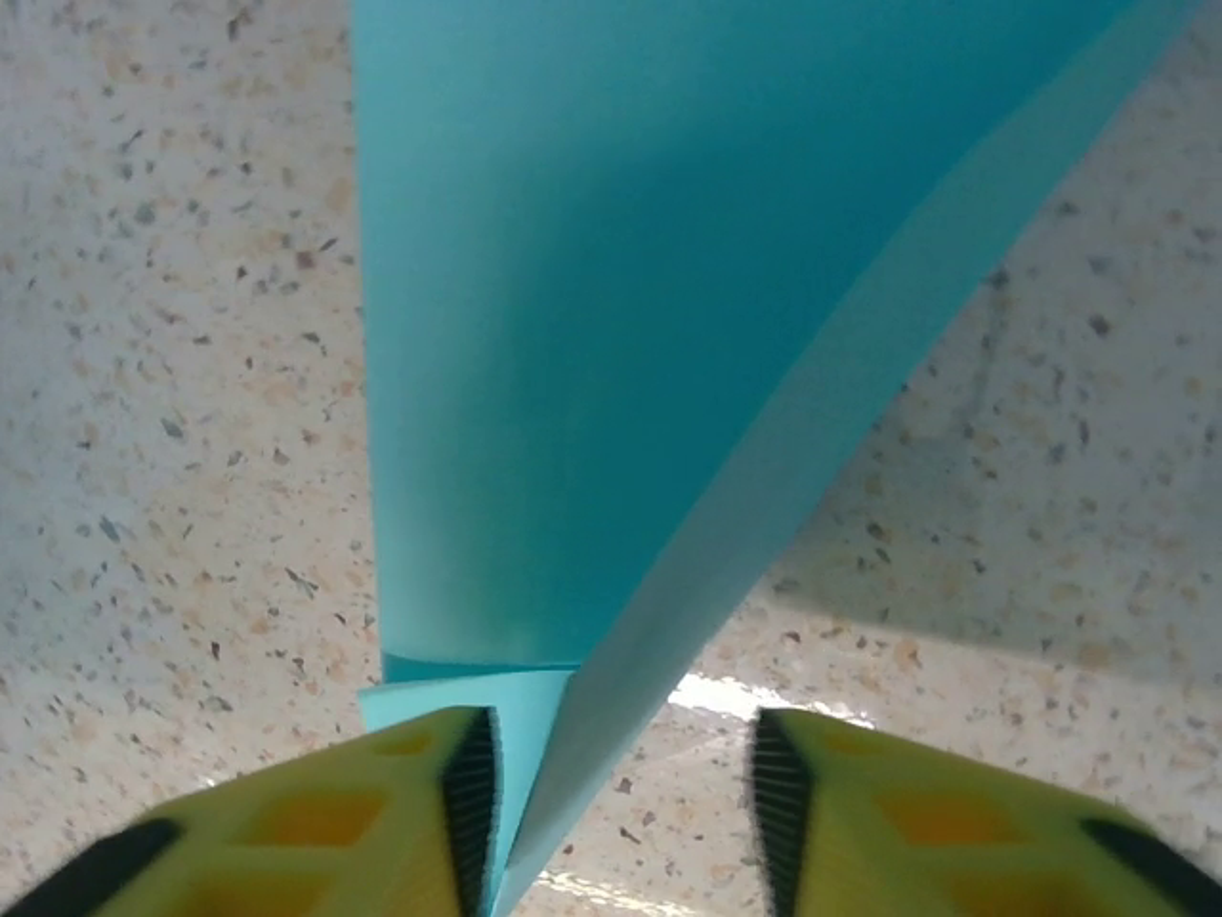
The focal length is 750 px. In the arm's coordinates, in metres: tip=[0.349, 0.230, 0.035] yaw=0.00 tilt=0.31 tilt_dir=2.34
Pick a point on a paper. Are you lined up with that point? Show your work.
Paper: at (575, 344)
Going straight down, the gripper lands at: (655, 659)
Error right in the image ≈ -0.012 m
Error up in the image ≈ 0.048 m
Image right, in the arm's axes = (cos(yaw), sin(yaw)) = (cos(0.00), sin(0.00)) = (1.000, 0.000)
Image up, in the arm's axes = (-sin(yaw), cos(yaw)) = (0.000, 1.000)
Move = error right × image right + error up × image up = -0.012 × (1.000, 0.000) + 0.048 × (0.000, 1.000) = (-0.012, 0.048) m
Target = tip + move = (0.349, 0.230) + (-0.012, 0.048) = (0.337, 0.278) m
Distance to move = √((-0.012)² + 0.048²) = 0.049 m
Lined up (within 0.02 m)? 0.049 ≥ 0.02, so no
